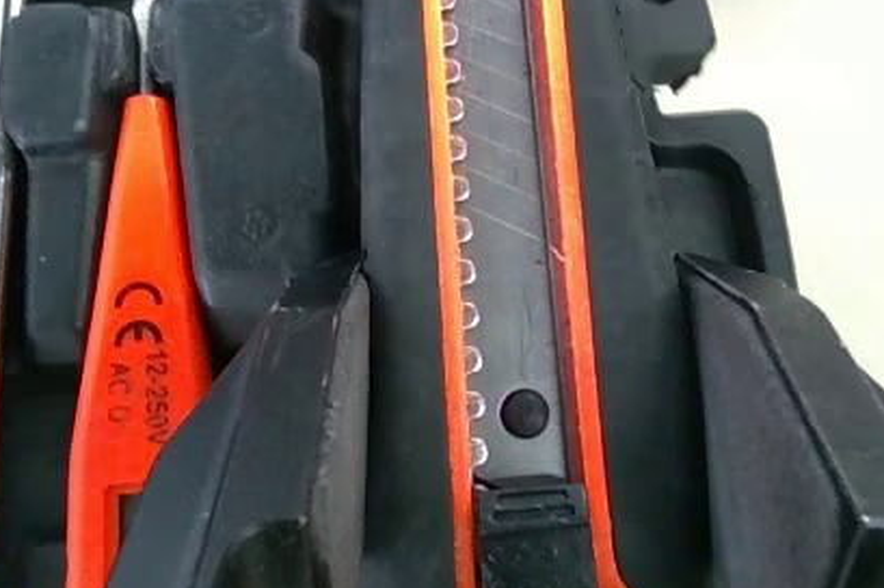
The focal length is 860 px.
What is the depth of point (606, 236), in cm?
9.0
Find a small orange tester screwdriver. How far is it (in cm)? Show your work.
Location: (148, 375)
Endpoints: (92, 328), (205, 343)
Span in the image = √((205 − 92)² + (343 − 328)²) = 114 px
Physical span ≈ 1.3 cm
Depth = focal length × physical span / span in the image = 860 × 1.3 / 114 = 9.8 cm
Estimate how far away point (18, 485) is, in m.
0.102
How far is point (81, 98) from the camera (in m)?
0.108
